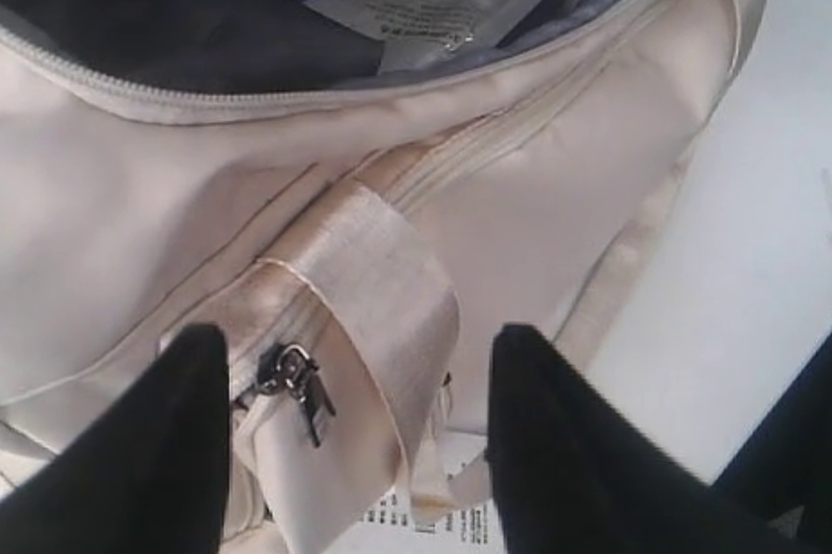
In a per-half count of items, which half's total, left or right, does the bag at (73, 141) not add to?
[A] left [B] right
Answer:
B
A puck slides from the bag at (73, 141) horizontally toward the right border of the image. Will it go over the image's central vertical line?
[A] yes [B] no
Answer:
A
